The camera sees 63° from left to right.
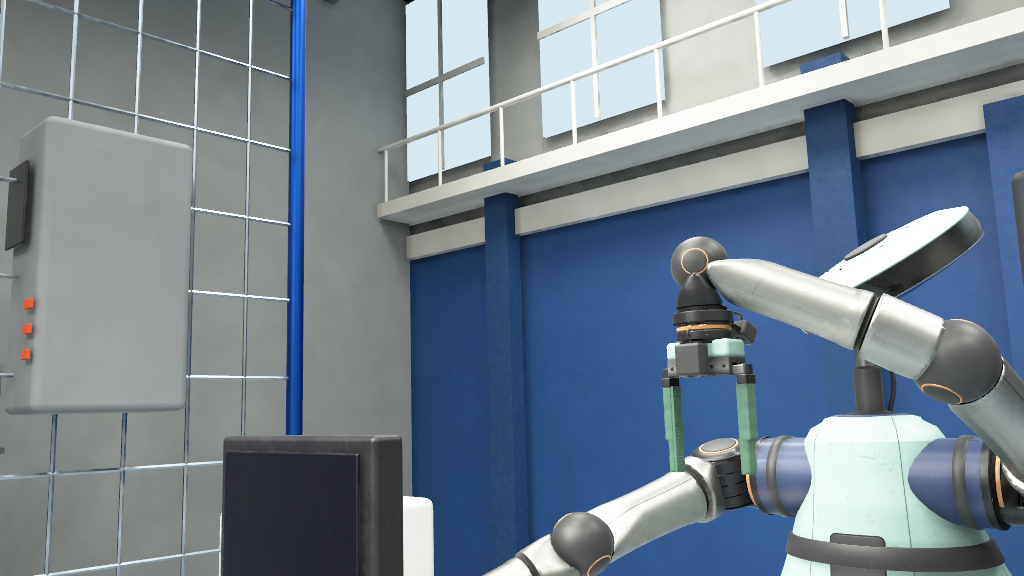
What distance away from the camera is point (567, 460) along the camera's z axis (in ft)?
16.59

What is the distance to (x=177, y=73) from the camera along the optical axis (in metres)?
5.02

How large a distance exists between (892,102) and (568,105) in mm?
1954

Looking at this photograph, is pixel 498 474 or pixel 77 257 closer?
pixel 77 257

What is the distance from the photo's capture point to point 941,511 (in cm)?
106.7

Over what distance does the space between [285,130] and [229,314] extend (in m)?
1.30

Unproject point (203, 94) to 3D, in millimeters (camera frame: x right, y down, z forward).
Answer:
(-1897, -1190, 5131)

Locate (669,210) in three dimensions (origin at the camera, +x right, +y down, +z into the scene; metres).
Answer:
(0.889, -0.437, 4.709)

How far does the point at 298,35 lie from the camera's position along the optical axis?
12.023 feet

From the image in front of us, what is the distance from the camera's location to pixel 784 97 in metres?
3.91

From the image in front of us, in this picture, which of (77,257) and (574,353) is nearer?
(77,257)

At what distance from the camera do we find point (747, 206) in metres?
4.38

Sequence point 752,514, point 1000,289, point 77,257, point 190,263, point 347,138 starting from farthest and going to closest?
1. point 347,138
2. point 752,514
3. point 1000,289
4. point 190,263
5. point 77,257

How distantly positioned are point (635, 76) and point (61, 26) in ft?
10.52

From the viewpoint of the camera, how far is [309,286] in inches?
217.25

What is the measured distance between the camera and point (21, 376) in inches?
104.67

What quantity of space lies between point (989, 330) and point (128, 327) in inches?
133.92

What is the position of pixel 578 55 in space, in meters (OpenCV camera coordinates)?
(0.414, -1.447, 5.193)

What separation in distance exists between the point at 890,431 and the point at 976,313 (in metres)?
2.89

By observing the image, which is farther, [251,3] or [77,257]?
[251,3]

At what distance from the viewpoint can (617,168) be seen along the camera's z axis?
16.196ft

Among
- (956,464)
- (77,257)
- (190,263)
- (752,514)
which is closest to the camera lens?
(956,464)

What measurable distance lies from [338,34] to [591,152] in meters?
2.35
